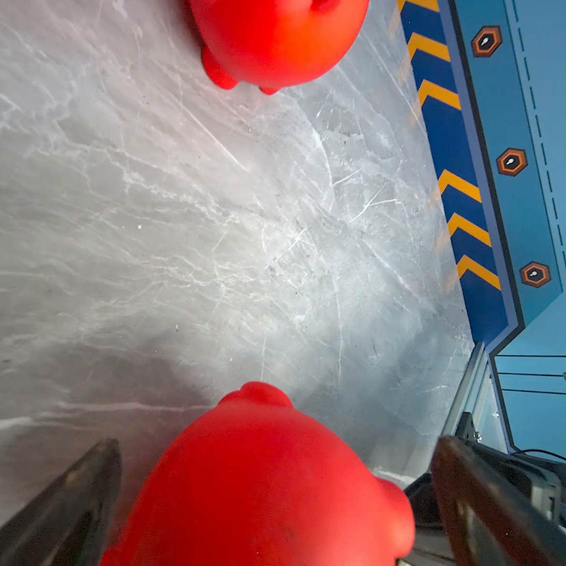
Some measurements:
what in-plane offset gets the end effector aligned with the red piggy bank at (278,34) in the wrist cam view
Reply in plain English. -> That's 0.1cm to the left and 11.5cm up.
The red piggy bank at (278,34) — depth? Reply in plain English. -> Roughly 16.9cm.
